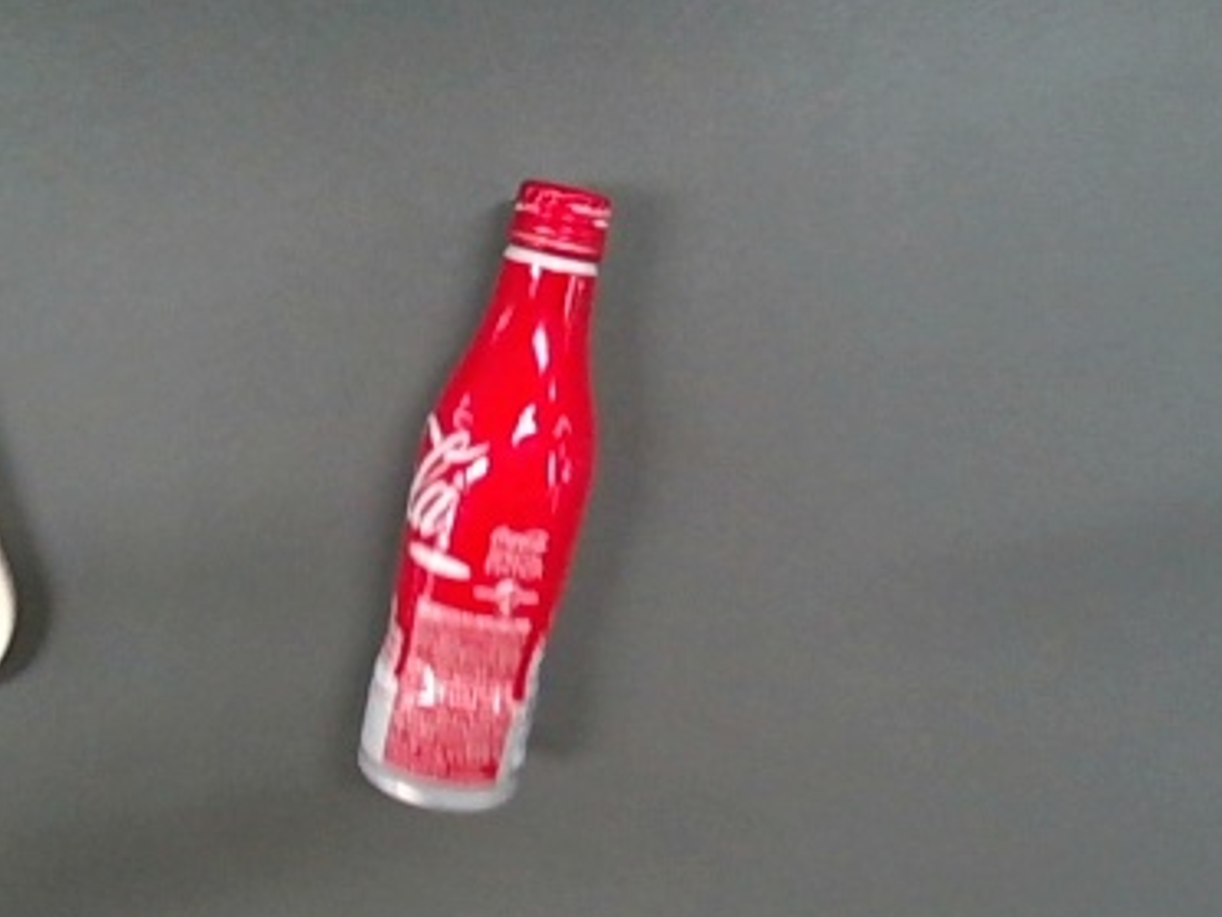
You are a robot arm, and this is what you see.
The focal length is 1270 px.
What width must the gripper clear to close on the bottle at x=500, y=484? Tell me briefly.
Best guess: 49 mm.
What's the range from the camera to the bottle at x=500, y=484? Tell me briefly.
Roughly 361 mm from the viewpoint.
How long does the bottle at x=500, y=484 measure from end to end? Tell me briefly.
That's around 187 mm.
